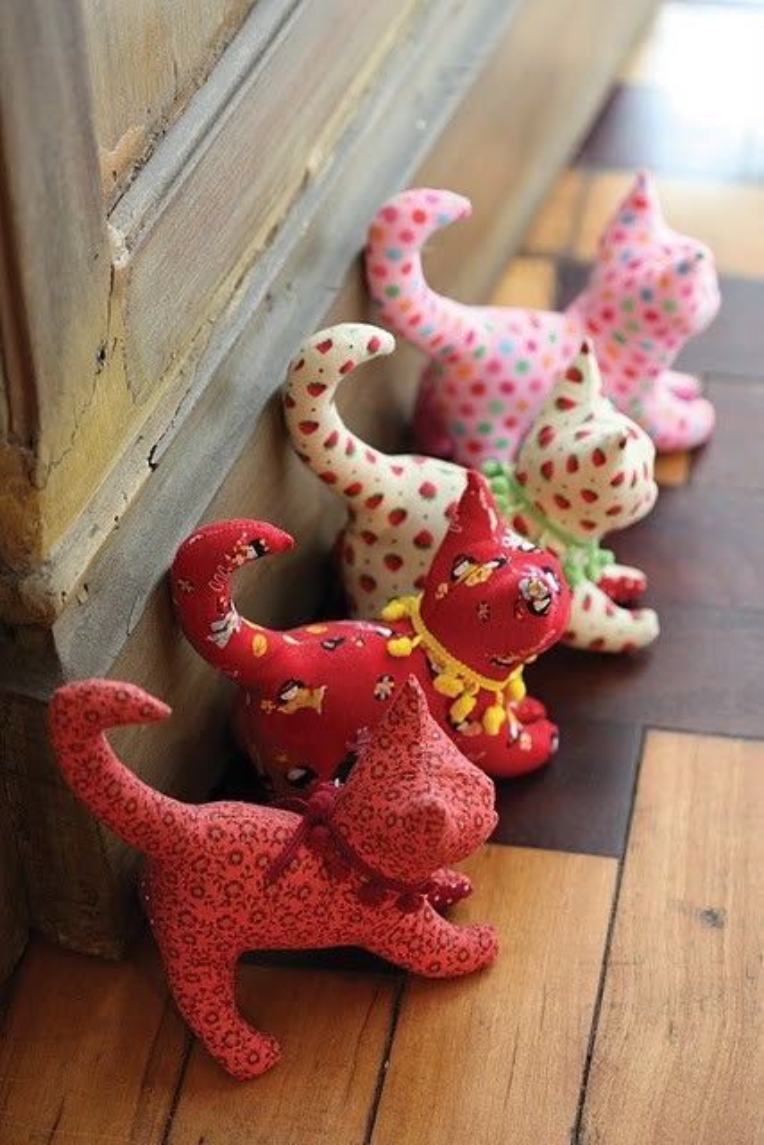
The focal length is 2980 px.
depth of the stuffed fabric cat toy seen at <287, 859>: 1.28 metres.
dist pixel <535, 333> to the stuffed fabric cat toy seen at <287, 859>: 0.38 metres.
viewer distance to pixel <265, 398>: 1.39 metres.
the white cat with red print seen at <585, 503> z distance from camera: 1.43 metres.
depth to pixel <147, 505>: 1.31 metres.
